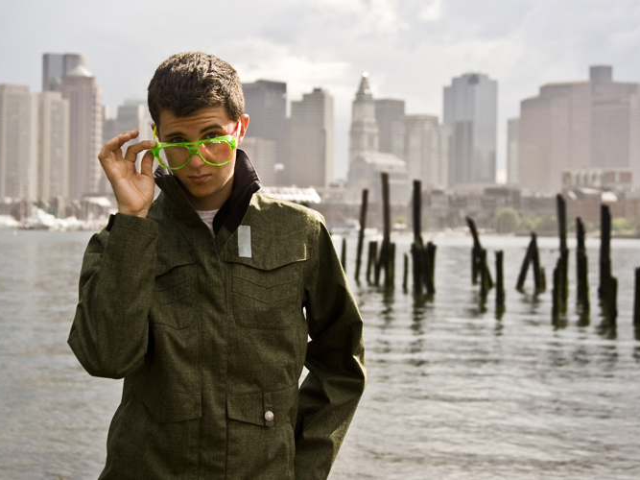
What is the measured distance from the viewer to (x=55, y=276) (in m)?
45.1

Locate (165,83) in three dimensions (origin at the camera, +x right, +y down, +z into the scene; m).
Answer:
(-0.45, -0.46, 2.52)

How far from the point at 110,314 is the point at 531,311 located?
25270mm

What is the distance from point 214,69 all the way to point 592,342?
702 inches

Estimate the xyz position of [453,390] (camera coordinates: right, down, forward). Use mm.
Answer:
(1936, 2181, 12695)

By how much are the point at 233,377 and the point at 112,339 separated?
37 cm

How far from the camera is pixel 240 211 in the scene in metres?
2.59

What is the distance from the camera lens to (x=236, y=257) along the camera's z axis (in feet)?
8.36

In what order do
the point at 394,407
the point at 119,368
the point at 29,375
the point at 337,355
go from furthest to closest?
1. the point at 29,375
2. the point at 394,407
3. the point at 337,355
4. the point at 119,368

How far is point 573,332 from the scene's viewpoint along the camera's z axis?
68.3ft

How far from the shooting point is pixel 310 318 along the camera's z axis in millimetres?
2832

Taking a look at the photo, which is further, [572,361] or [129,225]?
[572,361]

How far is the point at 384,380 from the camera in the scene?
13.4m

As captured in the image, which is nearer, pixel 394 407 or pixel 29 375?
pixel 394 407

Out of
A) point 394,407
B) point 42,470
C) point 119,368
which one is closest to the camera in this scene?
point 119,368

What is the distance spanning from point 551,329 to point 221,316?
65.8 ft

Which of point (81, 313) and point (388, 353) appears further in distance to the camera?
point (388, 353)

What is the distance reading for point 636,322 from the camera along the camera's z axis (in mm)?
22012

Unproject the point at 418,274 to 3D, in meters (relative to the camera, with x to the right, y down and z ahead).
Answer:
(3.58, 1.24, 31.68)

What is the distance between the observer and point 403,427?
10.2 m

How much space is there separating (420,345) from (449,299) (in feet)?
44.5

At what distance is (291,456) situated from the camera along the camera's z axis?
2622 mm

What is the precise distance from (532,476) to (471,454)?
871 millimetres
